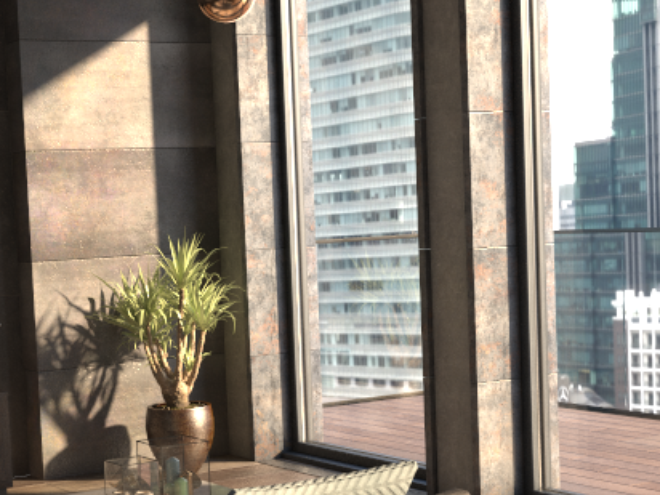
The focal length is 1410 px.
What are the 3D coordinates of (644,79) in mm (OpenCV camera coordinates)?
(1254, -671, 5970)

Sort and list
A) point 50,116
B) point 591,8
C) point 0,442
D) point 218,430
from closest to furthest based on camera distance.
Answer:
1. point 591,8
2. point 0,442
3. point 50,116
4. point 218,430

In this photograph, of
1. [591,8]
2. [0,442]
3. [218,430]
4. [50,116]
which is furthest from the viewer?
[218,430]

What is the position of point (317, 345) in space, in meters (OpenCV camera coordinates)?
(-0.07, 0.55, 7.96)

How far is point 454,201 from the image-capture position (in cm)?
654

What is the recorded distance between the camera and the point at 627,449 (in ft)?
20.1

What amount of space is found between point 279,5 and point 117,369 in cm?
223

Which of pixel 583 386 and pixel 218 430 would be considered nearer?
pixel 583 386

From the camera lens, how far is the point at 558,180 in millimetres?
6387

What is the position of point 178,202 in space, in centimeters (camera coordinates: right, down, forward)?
(-87, -26, 810)

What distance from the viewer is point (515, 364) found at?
21.5ft

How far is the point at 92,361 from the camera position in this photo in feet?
25.5

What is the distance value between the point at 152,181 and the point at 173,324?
2.71 feet

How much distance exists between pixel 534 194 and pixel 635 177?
59 centimetres

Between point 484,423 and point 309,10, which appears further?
point 309,10

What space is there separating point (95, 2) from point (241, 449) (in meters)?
2.67

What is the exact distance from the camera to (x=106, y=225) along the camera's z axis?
7835mm

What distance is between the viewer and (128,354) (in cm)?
753

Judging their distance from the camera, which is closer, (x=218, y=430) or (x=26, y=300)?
(x=26, y=300)

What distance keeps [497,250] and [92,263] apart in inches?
95.8

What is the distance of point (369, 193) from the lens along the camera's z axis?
751 centimetres

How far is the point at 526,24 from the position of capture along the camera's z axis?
21.3 ft

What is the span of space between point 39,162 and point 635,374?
11.1 ft
